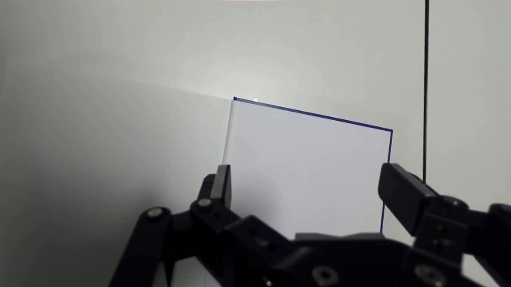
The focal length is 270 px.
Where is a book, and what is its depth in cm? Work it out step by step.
Location: (311, 147)
Opposite edges: (294, 234), (316, 114)
Size in the image = sqrt((316 - 294)^2 + (234 - 114)^2) = 122 px
True size: about 15.4 cm
Depth = focal length * true size / size in the image = 270 * 15.4 / 122 = 34.1 cm
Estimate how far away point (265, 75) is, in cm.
33.7
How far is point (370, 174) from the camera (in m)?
0.369
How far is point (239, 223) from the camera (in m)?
0.094
